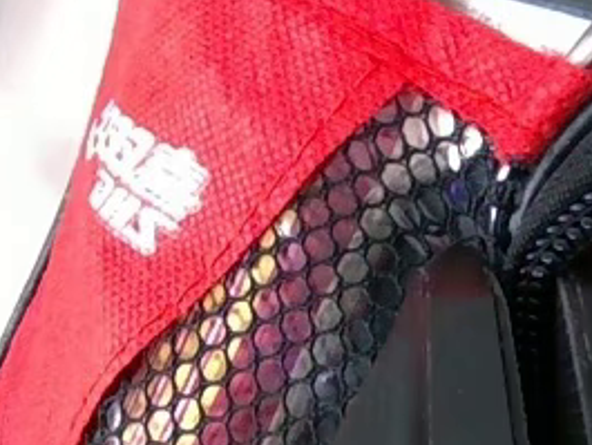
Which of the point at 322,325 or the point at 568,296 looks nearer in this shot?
the point at 568,296

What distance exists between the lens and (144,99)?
127mm

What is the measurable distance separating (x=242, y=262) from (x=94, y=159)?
0.122 ft

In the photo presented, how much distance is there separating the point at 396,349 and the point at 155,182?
0.057 metres

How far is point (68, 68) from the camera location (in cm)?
20.6

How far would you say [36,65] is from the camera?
217mm

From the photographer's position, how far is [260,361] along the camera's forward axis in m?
0.107

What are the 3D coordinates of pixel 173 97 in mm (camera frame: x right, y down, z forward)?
(-16, -17, 122)

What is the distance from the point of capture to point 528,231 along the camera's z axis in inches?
3.23

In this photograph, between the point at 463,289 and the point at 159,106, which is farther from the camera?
the point at 159,106

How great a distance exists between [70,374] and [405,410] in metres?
0.075

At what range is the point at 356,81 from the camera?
0.334 ft

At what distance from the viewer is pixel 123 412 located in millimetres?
120

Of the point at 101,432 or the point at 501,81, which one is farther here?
the point at 101,432

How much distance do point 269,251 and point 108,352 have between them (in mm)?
30

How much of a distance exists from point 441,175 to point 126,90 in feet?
0.184

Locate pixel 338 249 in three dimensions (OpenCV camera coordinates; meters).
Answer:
(0.005, 0.003, 0.102)

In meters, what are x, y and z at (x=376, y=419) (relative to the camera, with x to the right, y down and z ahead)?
(0.006, 0.015, 0.070)

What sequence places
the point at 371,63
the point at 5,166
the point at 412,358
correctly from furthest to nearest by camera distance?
the point at 5,166
the point at 371,63
the point at 412,358

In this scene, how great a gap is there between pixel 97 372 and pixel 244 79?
0.045 m

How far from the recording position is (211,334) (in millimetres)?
112

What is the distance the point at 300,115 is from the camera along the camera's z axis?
0.106 m

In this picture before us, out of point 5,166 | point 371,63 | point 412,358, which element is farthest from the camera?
point 5,166
